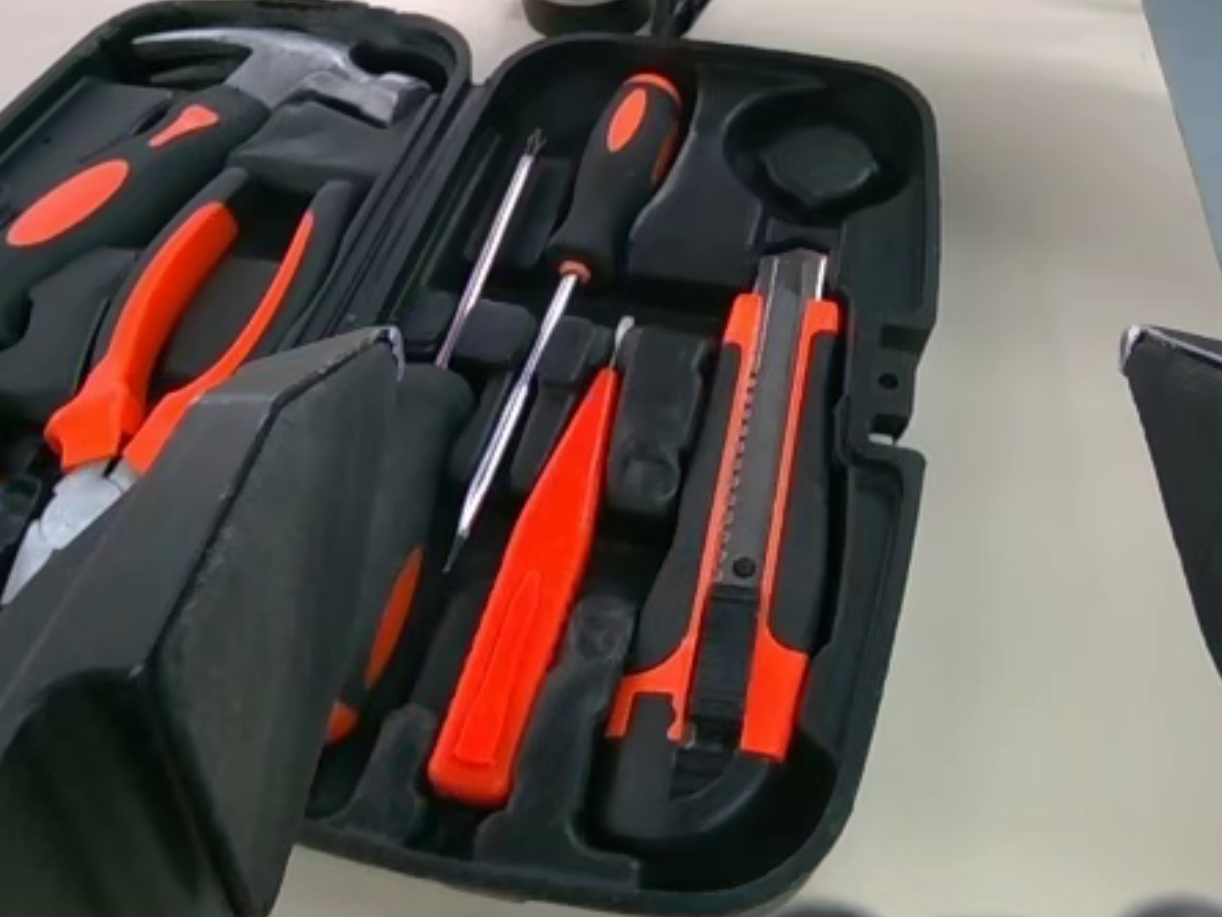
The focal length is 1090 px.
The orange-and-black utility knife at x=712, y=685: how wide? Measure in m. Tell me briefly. Width-wise, the orange-and-black utility knife at x=712, y=685 comes in at 0.034 m.
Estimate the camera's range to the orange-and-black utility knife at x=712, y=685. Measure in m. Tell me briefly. The orange-and-black utility knife at x=712, y=685 is at a depth of 0.221 m.
